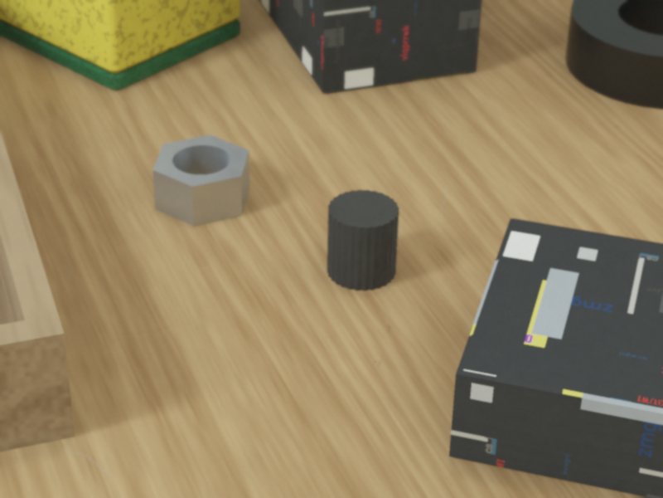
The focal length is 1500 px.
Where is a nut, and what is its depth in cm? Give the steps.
Location: (201, 179)
Endpoints: (153, 180), (249, 180)
Apparent size = 249 - 153 = 96 px
Actual size ≈ 2.8 cm
Depth = focal length × actual size / apparent size = 1500 × 2.8 / 96 = 43.8 cm
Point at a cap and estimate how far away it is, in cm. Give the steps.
Location: (362, 240)
Endpoints: (359, 289), (364, 190)
Apparent size = √((364 - 359)² + (289 - 190)²) = 99 px
Actual size ≈ 2.7 cm
Depth = focal length × actual size / apparent size = 1500 × 2.7 / 99 = 40.9 cm
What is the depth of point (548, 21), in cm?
54.8
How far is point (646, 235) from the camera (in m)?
0.43
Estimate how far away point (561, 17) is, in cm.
55.0
